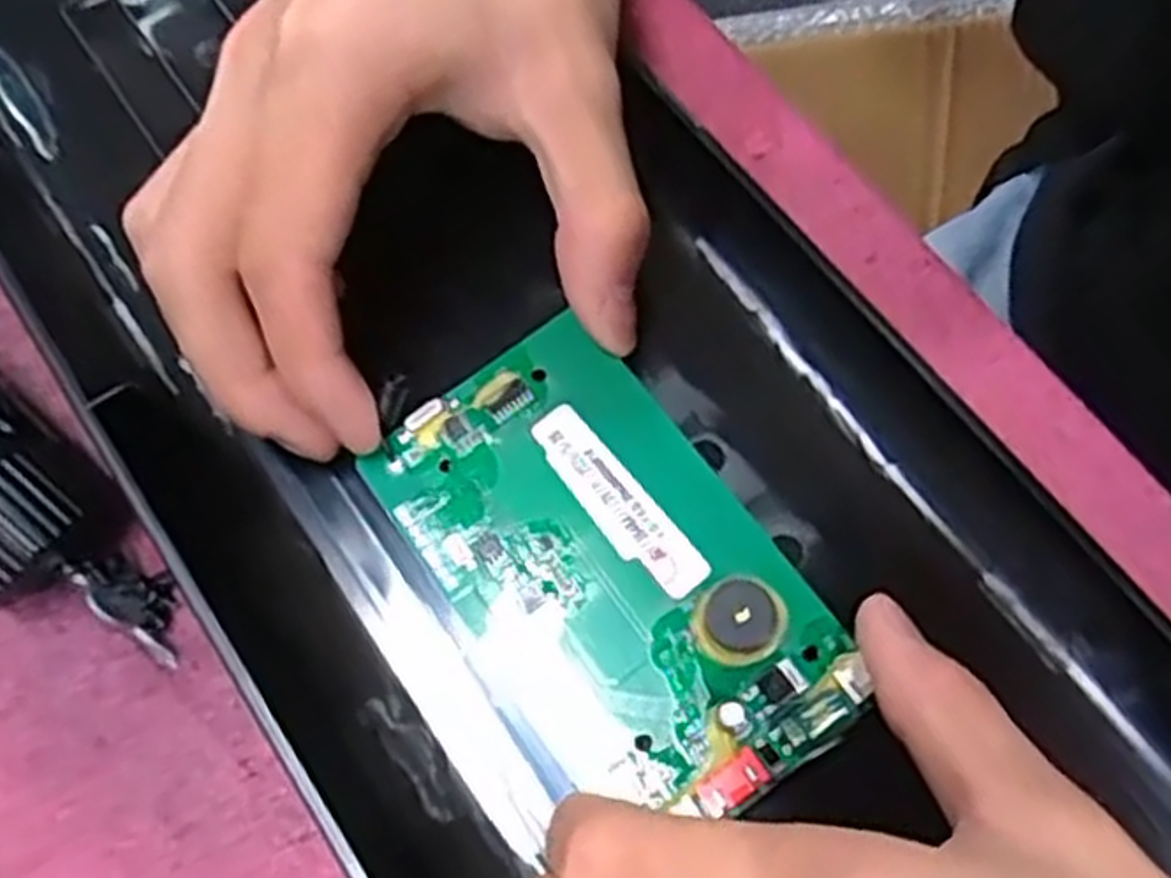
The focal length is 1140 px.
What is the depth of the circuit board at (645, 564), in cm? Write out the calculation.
Edges: (463, 381), (769, 788)
Real size ~ 10.4 cm
Size in pixels = sqrt((769 - 463)**2 + (788 - 381)**2) = 509 px
Distance from the camera = focal length * real size / size in pixels = 1140 * 10.4 / 509 = 23.3 cm
